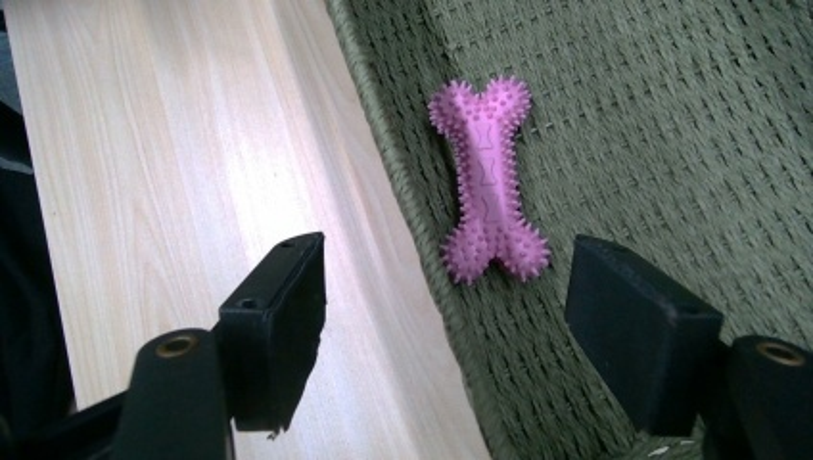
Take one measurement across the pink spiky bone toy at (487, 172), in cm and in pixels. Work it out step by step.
Real size ≈ 9.6 cm
Edge pixels: (480, 92), (496, 260)
Size in the image = √((496 - 480)² + (260 - 92)²) = 169 px
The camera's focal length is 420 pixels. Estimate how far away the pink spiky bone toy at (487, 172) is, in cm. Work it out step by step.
Distance from the camera = focal length × real size / size in the image = 420 × 9.6 / 169 = 23.9 cm
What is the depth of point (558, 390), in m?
0.232
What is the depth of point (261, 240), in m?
0.272
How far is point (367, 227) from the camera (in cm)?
26.4
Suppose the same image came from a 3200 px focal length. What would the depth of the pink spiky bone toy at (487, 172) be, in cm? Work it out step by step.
Distance from the camera = focal length × real size / size in the image = 3200 × 9.6 / 169 = 181.8 cm
